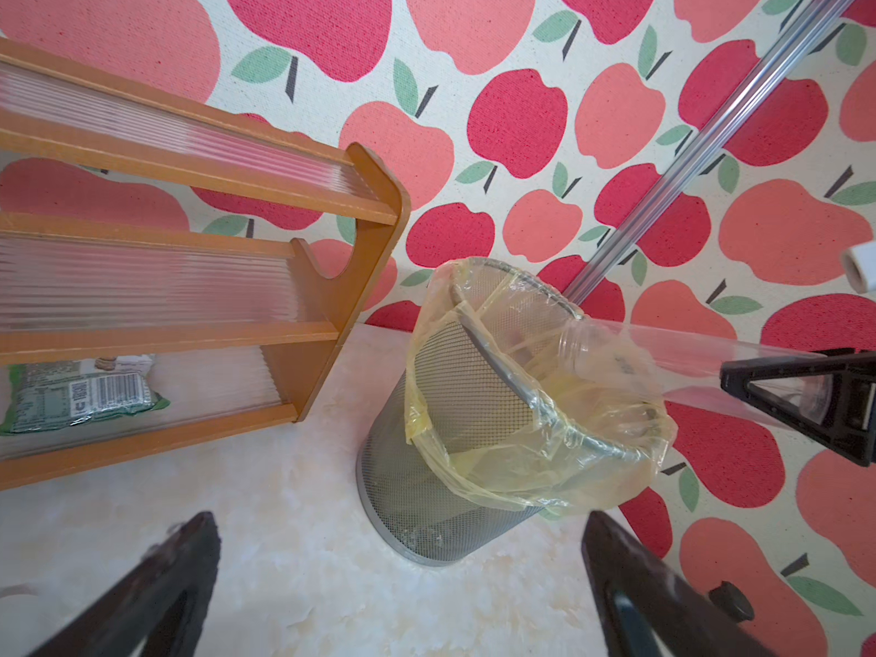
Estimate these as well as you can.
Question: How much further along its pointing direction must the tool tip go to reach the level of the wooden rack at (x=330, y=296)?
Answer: Roughly 29.8cm

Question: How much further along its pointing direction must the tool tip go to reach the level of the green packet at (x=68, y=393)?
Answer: Roughly 21.0cm

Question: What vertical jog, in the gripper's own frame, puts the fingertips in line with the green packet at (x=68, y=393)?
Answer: 12.1cm down

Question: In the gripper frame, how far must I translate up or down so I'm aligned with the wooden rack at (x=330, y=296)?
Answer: 6.9cm down

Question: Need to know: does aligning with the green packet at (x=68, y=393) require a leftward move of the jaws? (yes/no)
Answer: Yes

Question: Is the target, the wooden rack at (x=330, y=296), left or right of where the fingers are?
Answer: Left

